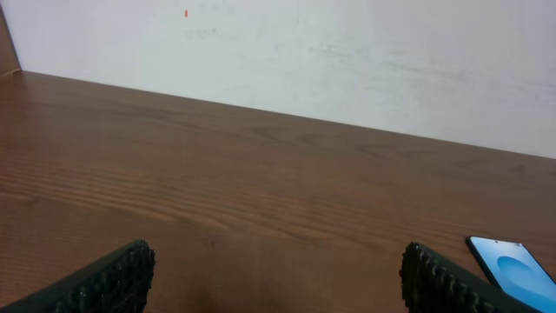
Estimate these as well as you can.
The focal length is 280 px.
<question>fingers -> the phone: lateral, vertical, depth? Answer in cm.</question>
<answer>right by 26.7cm; down by 18.5cm; forward by 15.8cm</answer>
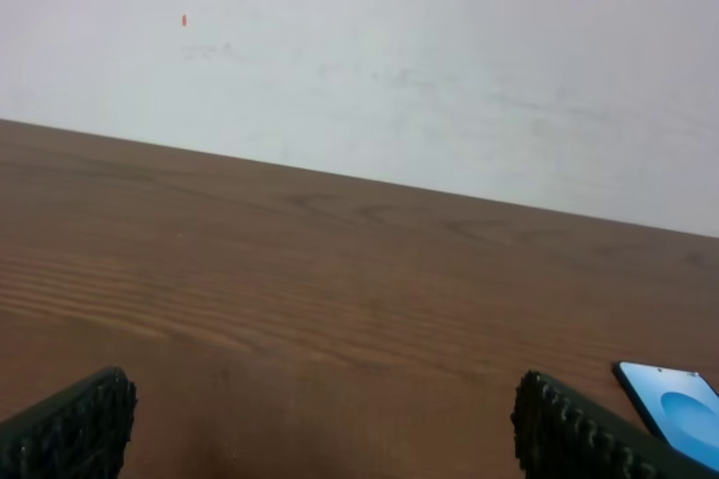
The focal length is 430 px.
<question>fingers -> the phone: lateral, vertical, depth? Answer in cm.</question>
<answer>right by 26.7cm; down by 18.5cm; forward by 15.7cm</answer>
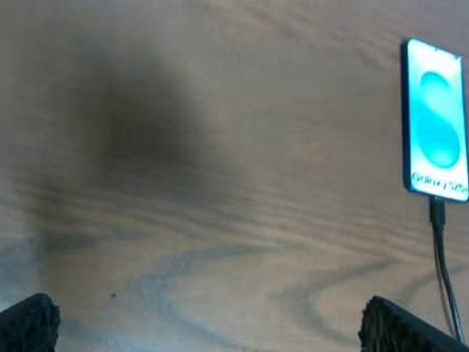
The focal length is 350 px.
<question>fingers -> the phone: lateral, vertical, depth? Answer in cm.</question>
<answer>right by 21.4cm; up by 0.4cm; forward by 26.6cm</answer>
